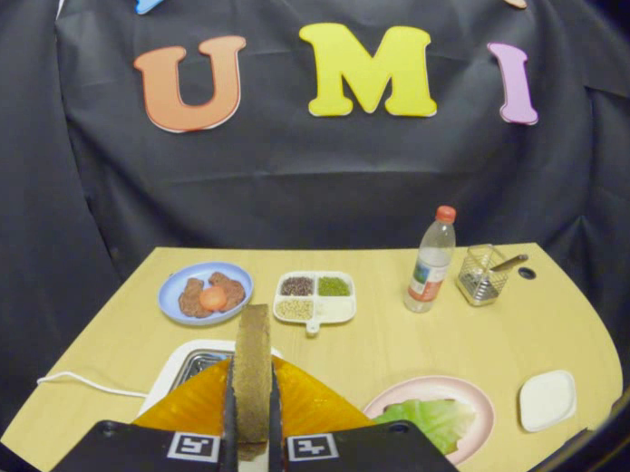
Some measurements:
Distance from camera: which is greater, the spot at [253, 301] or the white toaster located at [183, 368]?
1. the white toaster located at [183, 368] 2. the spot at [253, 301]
2
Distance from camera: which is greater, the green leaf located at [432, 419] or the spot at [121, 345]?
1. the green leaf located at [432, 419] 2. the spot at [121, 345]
2
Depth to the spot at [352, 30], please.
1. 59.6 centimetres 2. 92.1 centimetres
1
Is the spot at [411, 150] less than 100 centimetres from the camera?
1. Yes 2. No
1
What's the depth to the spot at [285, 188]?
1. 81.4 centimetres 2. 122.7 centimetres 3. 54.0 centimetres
1
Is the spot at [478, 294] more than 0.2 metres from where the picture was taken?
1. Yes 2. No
1
